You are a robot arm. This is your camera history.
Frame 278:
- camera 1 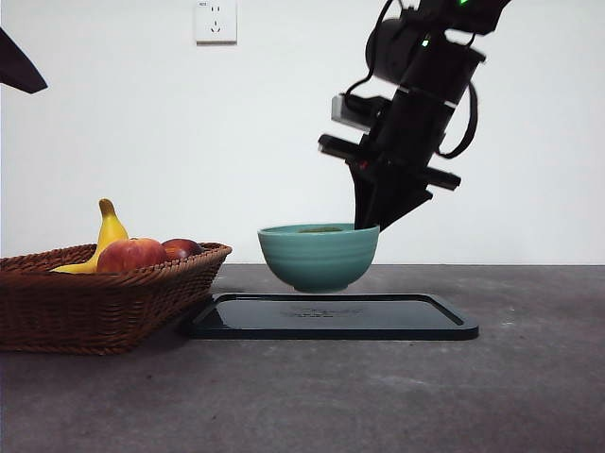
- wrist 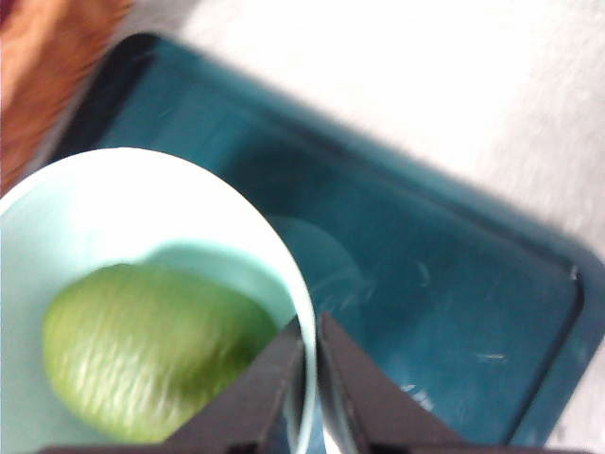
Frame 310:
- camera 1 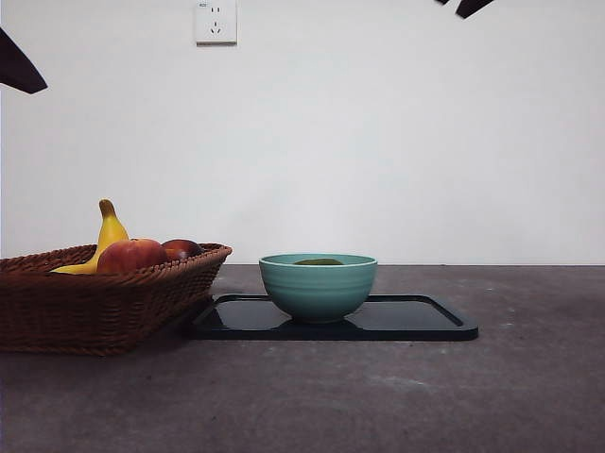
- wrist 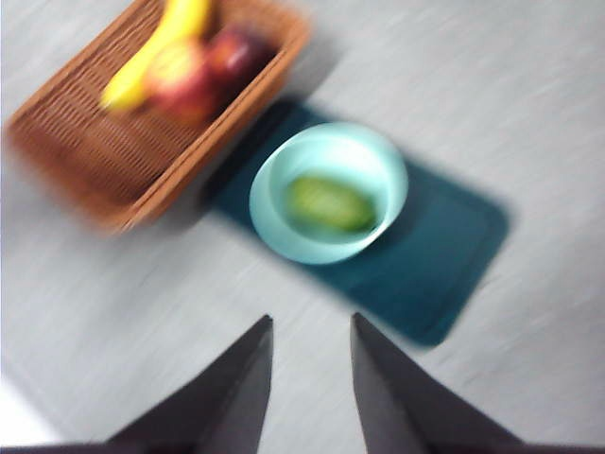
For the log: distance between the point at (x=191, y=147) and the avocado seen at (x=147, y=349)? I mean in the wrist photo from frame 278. about 0.119m
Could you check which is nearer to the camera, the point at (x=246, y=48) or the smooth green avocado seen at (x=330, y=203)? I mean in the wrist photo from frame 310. the smooth green avocado seen at (x=330, y=203)
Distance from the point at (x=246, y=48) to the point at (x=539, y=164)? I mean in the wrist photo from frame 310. about 0.301m
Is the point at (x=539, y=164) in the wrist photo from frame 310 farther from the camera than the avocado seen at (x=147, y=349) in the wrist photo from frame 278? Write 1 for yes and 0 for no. 1
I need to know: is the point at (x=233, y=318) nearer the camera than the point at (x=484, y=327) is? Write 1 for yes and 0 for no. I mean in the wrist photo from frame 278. 1
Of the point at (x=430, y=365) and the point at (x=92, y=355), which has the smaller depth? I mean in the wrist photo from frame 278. the point at (x=92, y=355)
